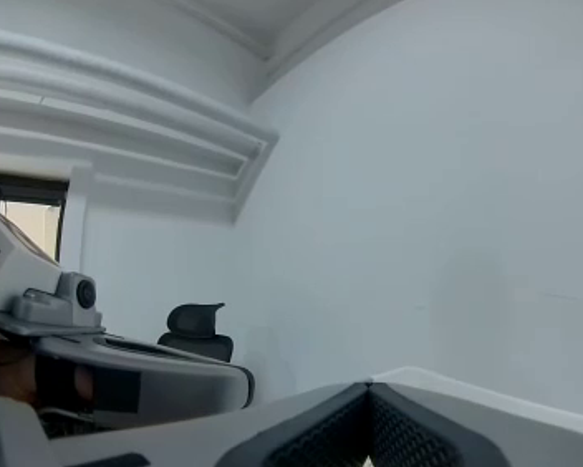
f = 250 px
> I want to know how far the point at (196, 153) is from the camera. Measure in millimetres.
The depth is 1682 millimetres.
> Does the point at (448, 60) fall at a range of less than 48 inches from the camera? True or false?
True.
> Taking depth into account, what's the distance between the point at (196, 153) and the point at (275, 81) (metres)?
Roughly 0.700 metres in a straight line.
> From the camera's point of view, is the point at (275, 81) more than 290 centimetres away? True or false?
False.
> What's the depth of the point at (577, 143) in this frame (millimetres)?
The depth is 407 millimetres.
